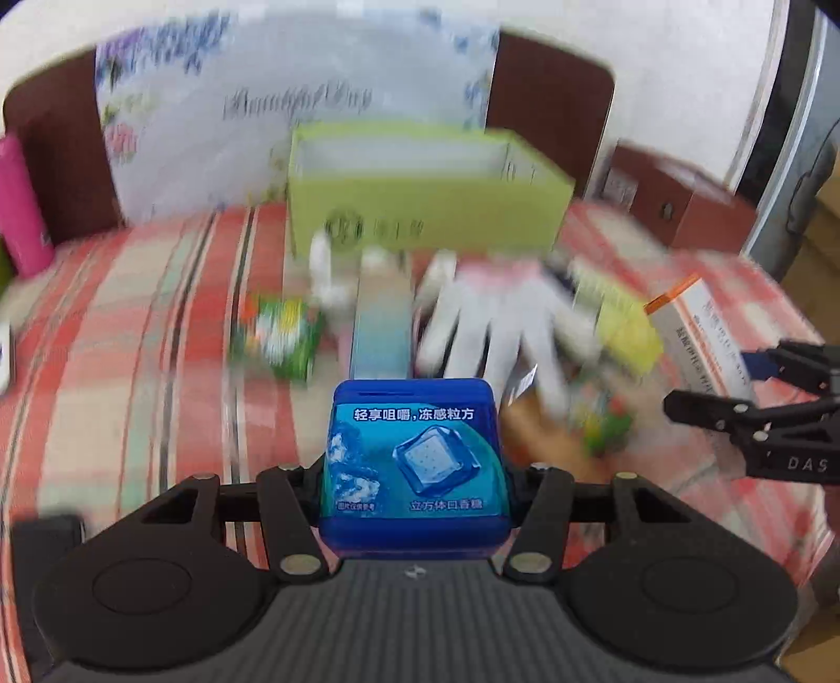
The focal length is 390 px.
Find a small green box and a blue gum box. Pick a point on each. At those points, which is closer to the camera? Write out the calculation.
Small green box: pixel (392, 186), depth ≈ 31.4 cm
Blue gum box: pixel (415, 482), depth ≈ 10.3 cm
Comparison: 10.3 < 31.4
Answer: blue gum box
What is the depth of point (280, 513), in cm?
7.7
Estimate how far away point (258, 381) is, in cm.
26.1
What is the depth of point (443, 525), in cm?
9.8
